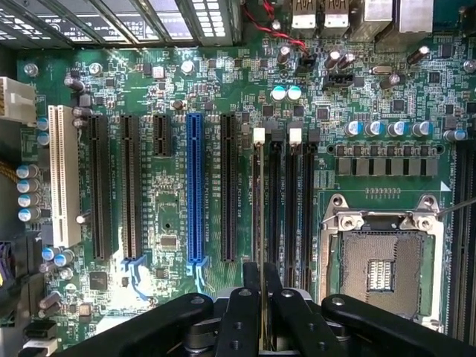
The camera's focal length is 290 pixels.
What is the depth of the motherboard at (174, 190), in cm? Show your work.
Real span ≈ 27.2 cm
Opposite edges: (21, 197), (458, 178)
Span in pixels = √((458 - 21)² + (197 - 178)²) = 437 px
Depth = focal length × real span / span in pixels = 290 × 27.2 / 437 = 18.1 cm
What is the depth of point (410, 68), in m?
0.175
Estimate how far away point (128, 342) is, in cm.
7.6
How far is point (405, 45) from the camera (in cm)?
16.3
